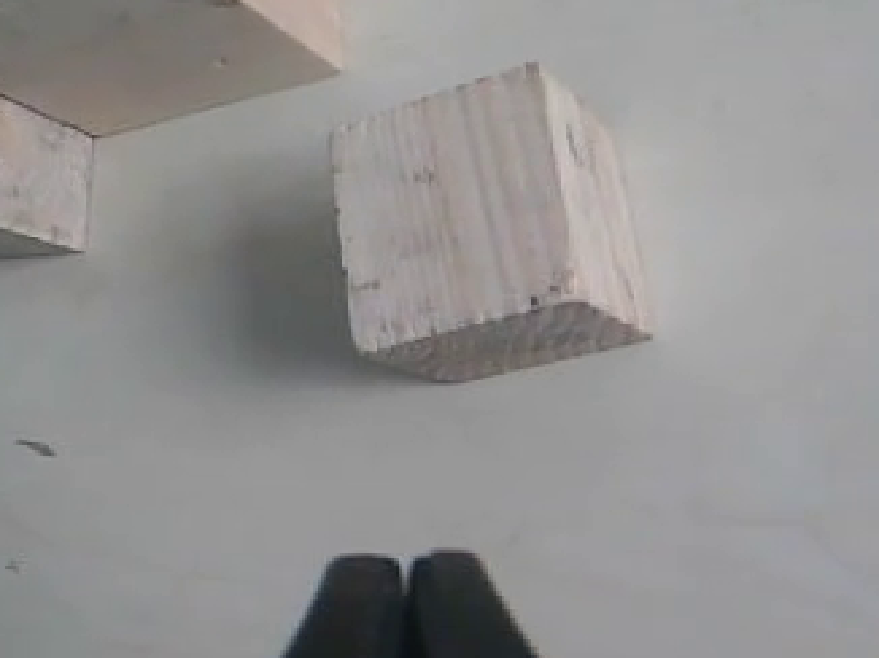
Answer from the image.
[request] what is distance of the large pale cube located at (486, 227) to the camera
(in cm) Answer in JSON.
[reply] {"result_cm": 26.4}
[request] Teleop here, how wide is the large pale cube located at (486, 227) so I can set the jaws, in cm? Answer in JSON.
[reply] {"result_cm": 6.4}
